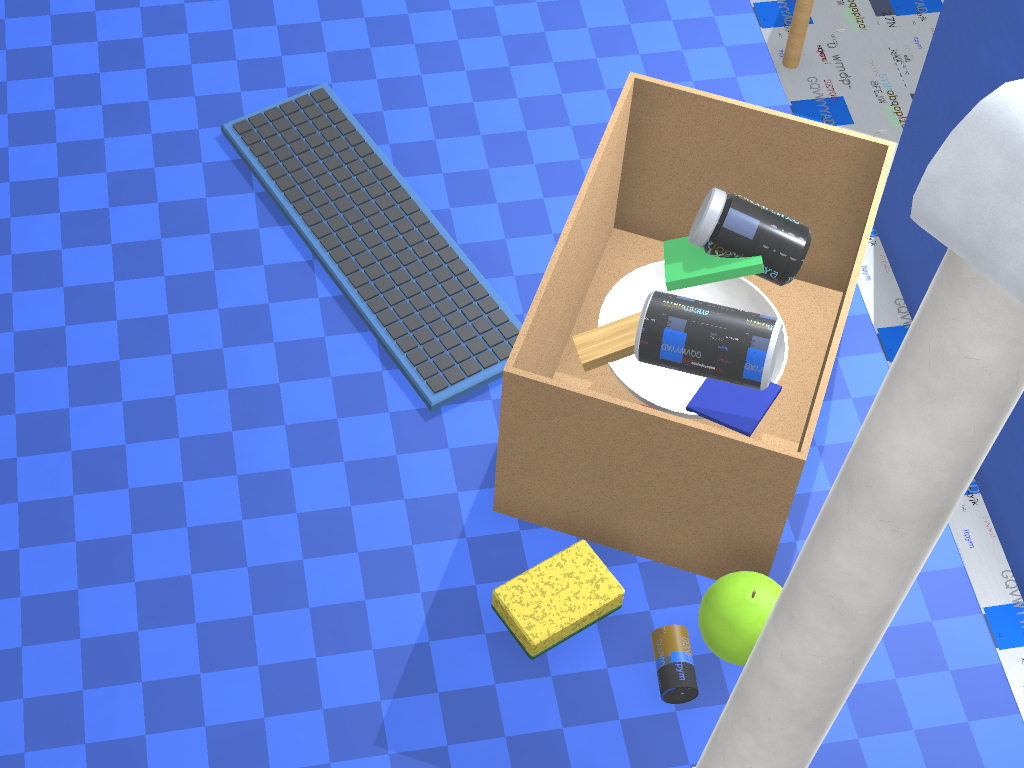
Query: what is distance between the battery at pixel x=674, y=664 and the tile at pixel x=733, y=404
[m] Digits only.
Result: 0.25
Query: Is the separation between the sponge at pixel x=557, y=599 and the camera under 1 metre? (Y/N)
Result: N
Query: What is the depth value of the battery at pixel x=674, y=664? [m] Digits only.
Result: 1.55
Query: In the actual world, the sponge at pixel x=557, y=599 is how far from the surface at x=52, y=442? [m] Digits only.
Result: 0.51
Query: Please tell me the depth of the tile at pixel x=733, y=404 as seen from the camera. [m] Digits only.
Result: 1.65
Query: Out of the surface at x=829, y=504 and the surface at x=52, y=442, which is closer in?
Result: surface at x=829, y=504
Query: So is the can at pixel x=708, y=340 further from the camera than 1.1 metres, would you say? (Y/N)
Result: Y
